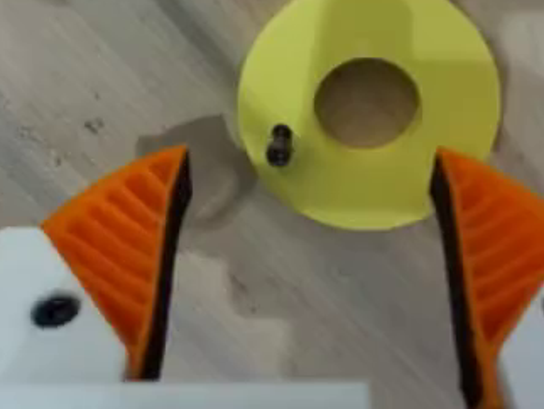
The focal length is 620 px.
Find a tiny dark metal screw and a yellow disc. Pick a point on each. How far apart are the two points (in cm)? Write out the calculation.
Tiny dark metal screw: at (281, 144), depth: about 20.7 cm
Yellow disc: at (367, 16), depth: about 20.5 cm
Offset in the image plane: about 5.1 cm
Depth offset = 20.7 - 20.5 = 0.2 cm
Total distance = sqrt(offset in the image plane^2 + depth offset^2) = sqrt(5.1^2 + 0.2^2) = 5.1 cm
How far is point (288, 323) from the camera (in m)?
0.258
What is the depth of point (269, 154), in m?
0.207
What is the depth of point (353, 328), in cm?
25.7
